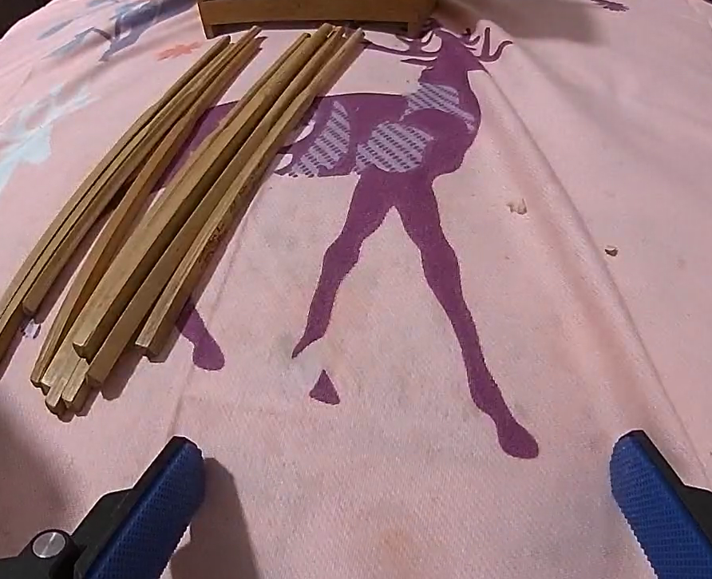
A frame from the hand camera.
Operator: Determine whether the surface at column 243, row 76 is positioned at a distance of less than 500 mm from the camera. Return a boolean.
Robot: true
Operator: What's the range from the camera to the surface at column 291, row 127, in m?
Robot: 0.189 m
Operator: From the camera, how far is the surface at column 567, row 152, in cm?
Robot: 16.2 cm
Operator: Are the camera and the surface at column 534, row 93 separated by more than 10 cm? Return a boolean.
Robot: true
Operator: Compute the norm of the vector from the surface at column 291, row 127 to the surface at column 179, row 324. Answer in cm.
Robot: 9.3 cm
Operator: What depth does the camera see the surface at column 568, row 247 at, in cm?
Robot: 13.7 cm
